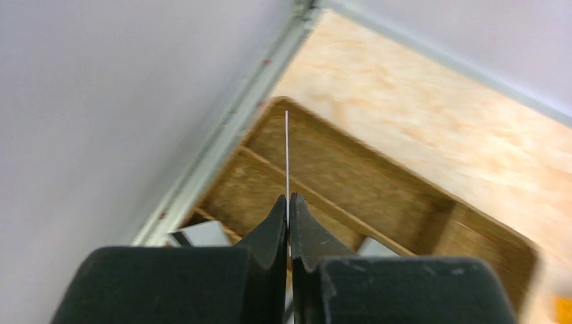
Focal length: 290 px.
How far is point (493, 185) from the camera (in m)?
0.400
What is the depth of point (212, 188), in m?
0.351
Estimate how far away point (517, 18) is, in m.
0.366
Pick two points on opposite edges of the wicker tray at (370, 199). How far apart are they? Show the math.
Actual size ≈ 37.3 cm
Edges: (229, 160), (536, 256)
Size in the image = √((536 - 229)² + (256 - 160)²) = 322 px
